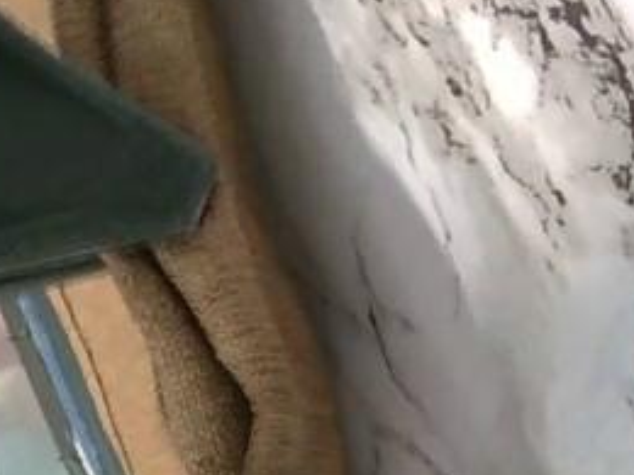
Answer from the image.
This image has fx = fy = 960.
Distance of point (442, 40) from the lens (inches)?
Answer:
About 5.1 in from the camera.
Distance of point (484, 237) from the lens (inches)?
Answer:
About 5.2 in from the camera.
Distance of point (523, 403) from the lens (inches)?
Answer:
About 5.3 in from the camera.
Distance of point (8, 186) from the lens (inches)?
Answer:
About 4.8 in from the camera.
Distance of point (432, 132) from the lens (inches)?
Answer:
About 5.4 in from the camera.
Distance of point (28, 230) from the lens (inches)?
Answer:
About 4.7 in from the camera.
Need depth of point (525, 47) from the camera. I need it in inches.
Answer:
About 4.6 in.
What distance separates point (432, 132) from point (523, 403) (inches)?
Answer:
approx 1.6 in
